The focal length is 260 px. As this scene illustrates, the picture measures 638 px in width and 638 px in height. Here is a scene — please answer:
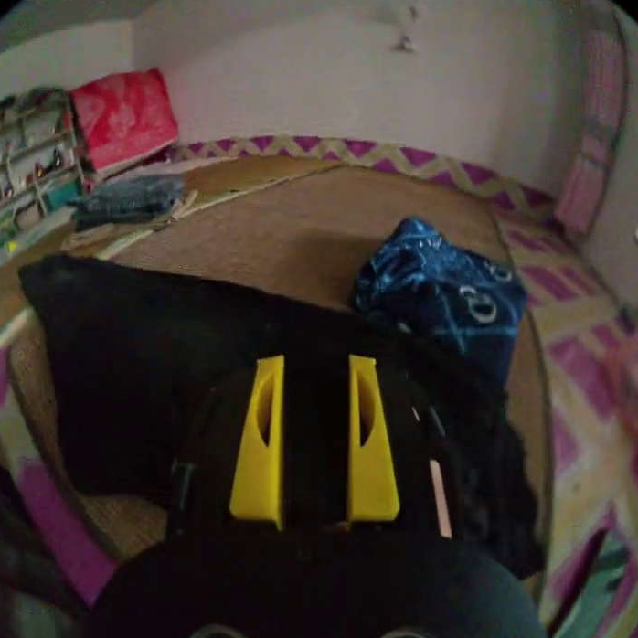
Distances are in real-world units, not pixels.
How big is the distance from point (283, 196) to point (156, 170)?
2022 millimetres

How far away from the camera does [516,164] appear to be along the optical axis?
130.2 centimetres

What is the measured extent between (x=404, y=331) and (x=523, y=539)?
0.297 metres

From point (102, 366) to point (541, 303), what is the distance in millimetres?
927

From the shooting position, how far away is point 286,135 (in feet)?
6.384

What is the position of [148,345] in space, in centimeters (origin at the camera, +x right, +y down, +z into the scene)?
(-25.5, 3.1, 34.4)

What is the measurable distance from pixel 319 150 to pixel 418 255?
1.916 m

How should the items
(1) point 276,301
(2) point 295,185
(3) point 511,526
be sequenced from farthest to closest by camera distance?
(2) point 295,185
(1) point 276,301
(3) point 511,526

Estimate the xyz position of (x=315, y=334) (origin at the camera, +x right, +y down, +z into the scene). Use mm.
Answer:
(-5, 20, 361)

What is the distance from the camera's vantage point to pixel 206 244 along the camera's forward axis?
0.629m

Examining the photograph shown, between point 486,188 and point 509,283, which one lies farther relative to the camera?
point 486,188

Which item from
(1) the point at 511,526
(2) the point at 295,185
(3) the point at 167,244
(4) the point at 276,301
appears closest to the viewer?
(1) the point at 511,526

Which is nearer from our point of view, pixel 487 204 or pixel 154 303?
pixel 154 303

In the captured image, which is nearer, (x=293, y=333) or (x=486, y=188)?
(x=293, y=333)

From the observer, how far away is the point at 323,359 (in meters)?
0.323

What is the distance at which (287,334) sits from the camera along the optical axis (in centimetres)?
36.1

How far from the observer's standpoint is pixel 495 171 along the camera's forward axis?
4.609ft

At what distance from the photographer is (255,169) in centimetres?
146.5

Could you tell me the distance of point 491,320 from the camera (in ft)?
1.151

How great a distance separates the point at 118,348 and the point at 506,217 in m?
1.687

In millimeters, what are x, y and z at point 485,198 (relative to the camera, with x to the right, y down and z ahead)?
(1110, -857, 1487)

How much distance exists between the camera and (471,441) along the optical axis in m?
0.231

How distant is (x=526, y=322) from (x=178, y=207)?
104.4 cm
